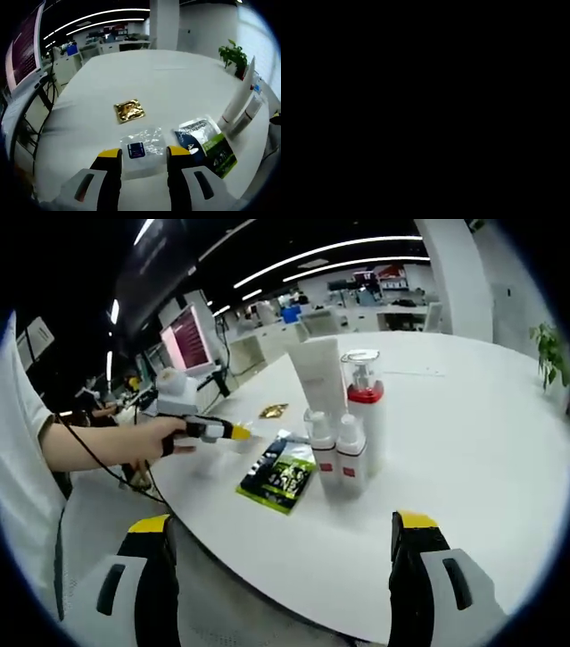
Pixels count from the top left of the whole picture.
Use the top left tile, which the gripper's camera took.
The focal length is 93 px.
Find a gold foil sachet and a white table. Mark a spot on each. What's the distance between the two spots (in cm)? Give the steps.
Gold foil sachet: pixel (129, 111), depth ~ 22.3 cm
White table: pixel (175, 83), depth ~ 32.2 cm
Gap across the image ~ 17.9 cm
Depth gap = 32.2 - 22.3 = 9.9 cm
Straight-line distance = sqrt(gap across the image**2 + depth gap**2) = sqrt(17.9**2 + 9.9**2) = 20.5 cm
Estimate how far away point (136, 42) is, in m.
1.99
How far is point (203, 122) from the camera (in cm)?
18.5
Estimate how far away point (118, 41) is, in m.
2.25
